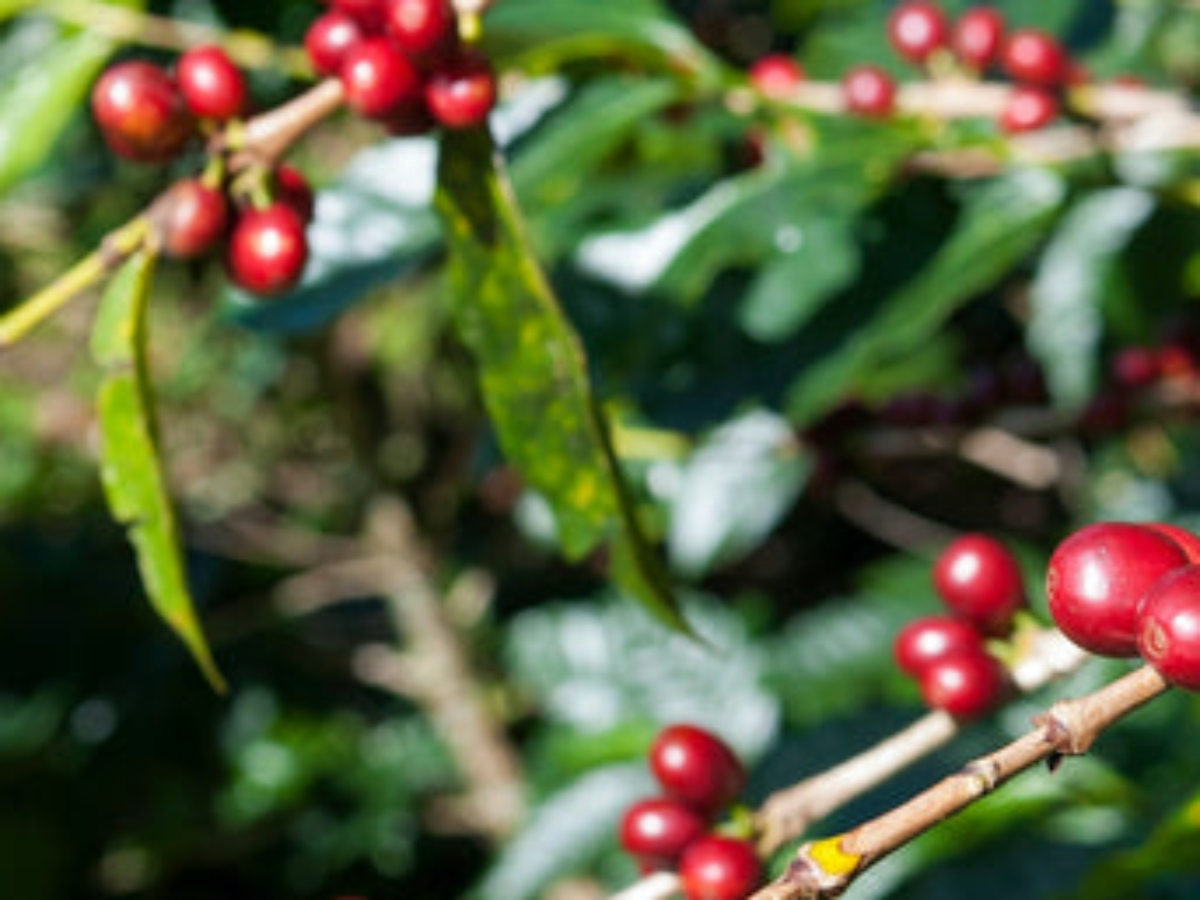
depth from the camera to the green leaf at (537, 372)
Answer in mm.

341 mm.

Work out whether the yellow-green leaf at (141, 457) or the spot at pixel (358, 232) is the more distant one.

The spot at pixel (358, 232).

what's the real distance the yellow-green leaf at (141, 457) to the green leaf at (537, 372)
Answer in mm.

55 mm.

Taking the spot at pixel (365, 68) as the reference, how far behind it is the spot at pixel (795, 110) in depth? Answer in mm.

123 mm.

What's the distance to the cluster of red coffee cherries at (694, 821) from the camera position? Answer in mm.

334 mm.

